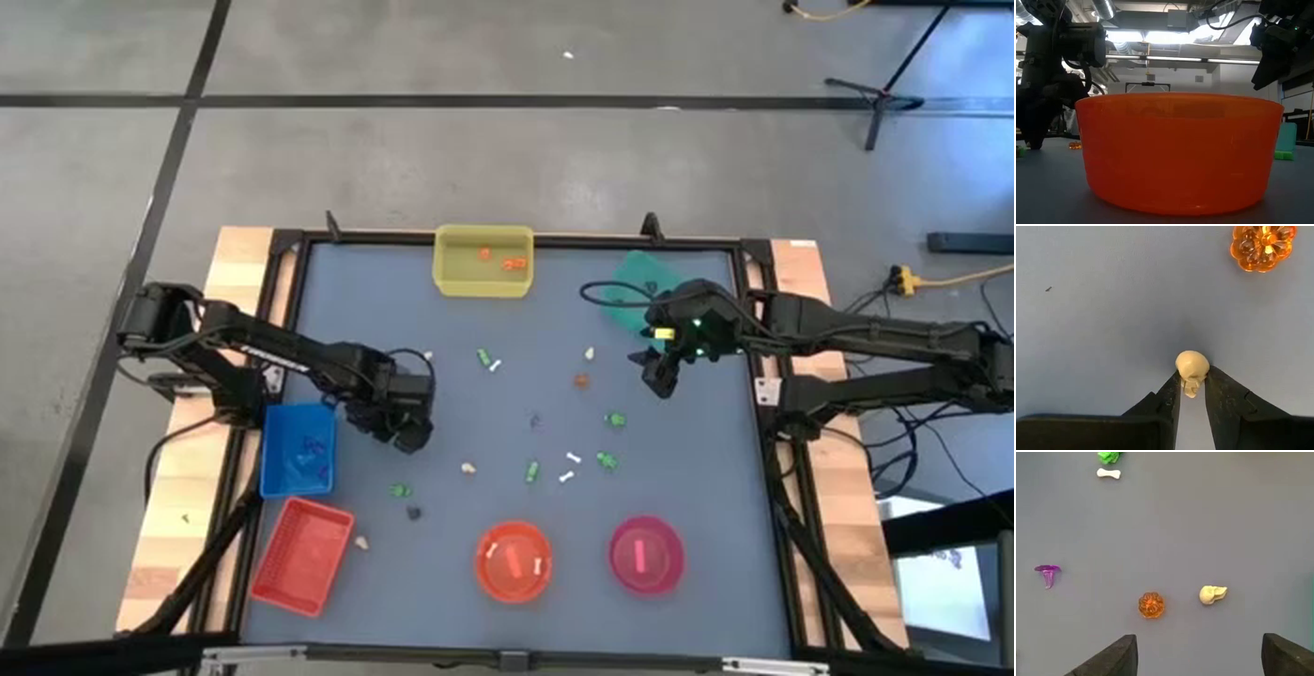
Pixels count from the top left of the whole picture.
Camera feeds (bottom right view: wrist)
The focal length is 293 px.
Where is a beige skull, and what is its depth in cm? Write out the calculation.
Position in the image: (1213, 594)
Opposite edges: (1199, 595), (1224, 595)
Size in pixels = 1224 - 1199 = 25 px
True size: about 2.3 cm
Depth = focal length * true size / size in pixels = 293 * 2.3 / 25 = 27.0 cm
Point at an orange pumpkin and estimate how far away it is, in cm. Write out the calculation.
Position in the image: (1151, 604)
Opposite edges: (1152, 592), (1152, 618)
Size in pixels = 618 - 592 = 26 px
True size: about 2.3 cm
Depth = focal length * true size / size in pixels = 293 * 2.3 / 26 = 25.9 cm
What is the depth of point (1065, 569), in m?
0.286
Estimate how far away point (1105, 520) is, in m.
0.299
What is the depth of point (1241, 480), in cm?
29.9
